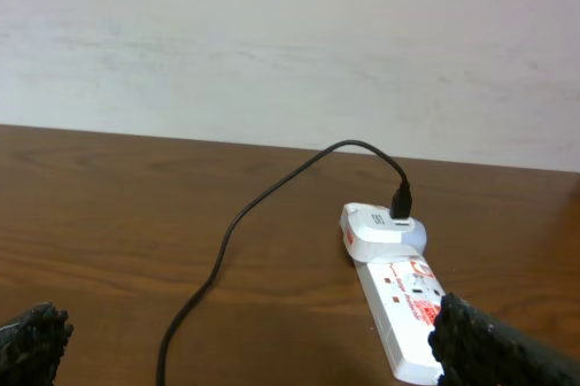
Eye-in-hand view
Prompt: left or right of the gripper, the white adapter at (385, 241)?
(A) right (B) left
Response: A

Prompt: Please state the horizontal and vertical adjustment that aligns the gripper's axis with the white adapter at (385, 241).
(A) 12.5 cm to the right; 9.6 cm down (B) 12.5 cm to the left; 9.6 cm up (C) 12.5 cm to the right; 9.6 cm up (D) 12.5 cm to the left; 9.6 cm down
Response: A

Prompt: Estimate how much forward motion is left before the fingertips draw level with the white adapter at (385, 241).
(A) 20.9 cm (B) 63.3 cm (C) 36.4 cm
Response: A

